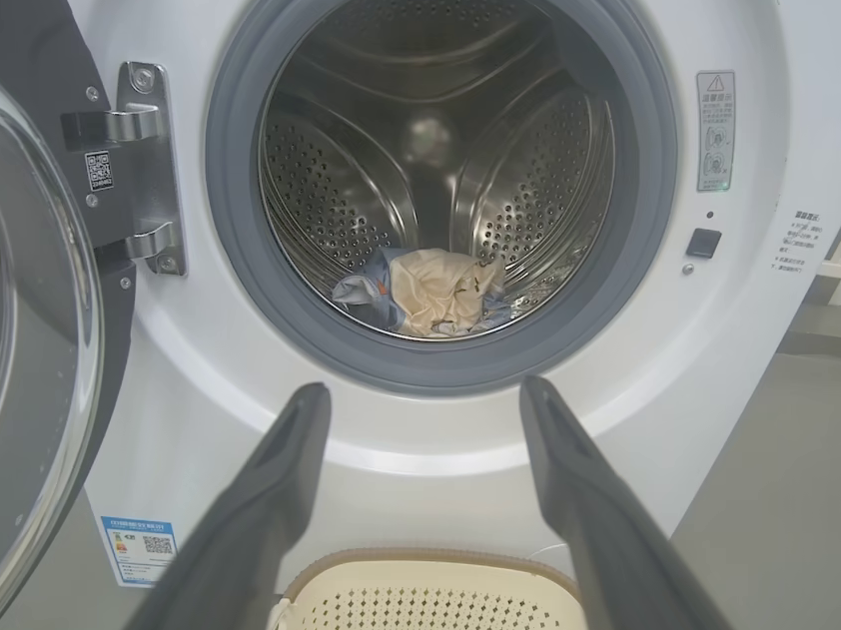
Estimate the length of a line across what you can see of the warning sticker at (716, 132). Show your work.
Physical size ≈ 7.8 cm
Edges: (716, 71), (716, 191)
Size in pixels = 191 - 71 = 120 px
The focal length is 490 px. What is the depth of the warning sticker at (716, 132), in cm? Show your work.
Depth = focal length * physical size / size in pixels = 490 * 7.8 / 120 = 31.9 cm
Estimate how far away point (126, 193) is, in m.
0.280
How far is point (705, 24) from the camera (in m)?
0.286
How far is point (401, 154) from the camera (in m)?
0.602
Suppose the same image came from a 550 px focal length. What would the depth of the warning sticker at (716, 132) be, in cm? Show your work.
Depth = focal length * physical size / size in pixels = 550 * 7.8 / 120 = 35.8 cm
